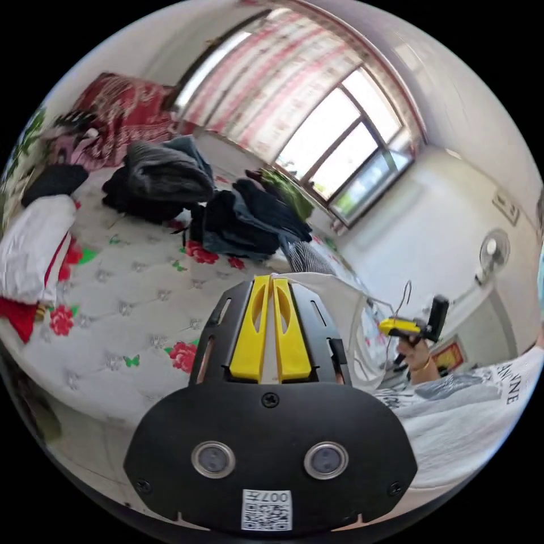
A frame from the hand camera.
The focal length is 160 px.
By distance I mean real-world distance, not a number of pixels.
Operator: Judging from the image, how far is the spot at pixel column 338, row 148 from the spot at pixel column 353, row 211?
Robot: That's roughly 95.6 centimeters.
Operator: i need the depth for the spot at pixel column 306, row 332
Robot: 7.7 centimeters or so.
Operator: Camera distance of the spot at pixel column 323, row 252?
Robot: About 194.1 centimeters from the camera.
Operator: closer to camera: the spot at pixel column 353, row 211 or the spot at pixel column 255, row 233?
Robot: Pretty sure it's the spot at pixel column 255, row 233.
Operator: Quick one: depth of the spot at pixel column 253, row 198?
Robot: About 53.7 centimeters.
